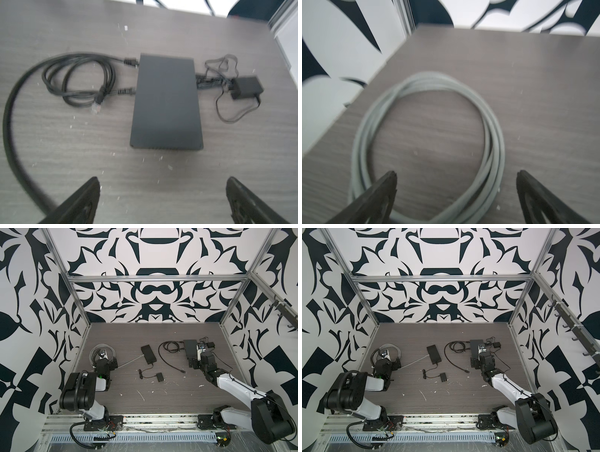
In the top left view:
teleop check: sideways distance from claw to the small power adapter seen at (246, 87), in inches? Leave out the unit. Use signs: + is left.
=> -6
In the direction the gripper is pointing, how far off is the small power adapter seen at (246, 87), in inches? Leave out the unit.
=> 6
